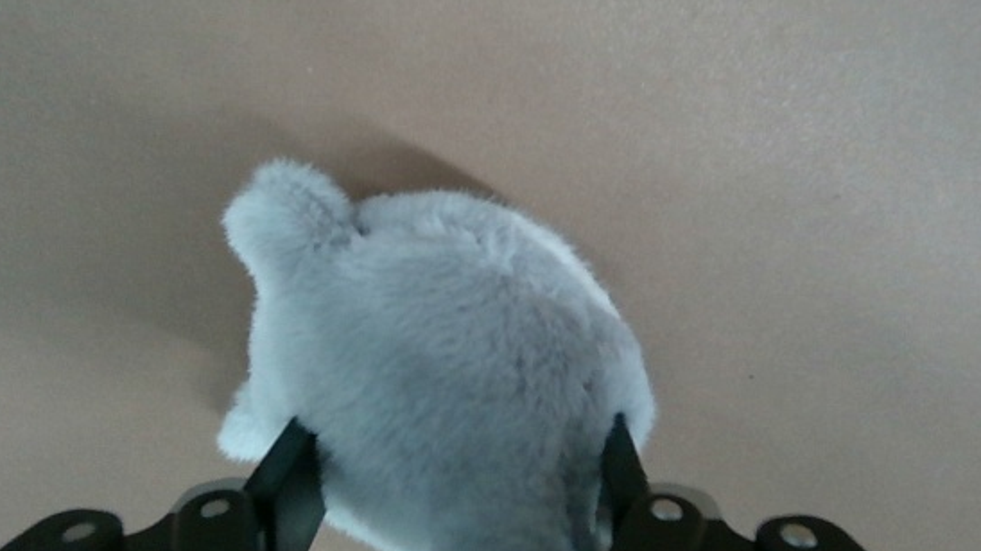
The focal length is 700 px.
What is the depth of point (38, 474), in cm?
19.4
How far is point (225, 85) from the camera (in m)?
0.165
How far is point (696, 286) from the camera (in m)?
0.189
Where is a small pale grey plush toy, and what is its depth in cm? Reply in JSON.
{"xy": [458, 367], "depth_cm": 13.8}
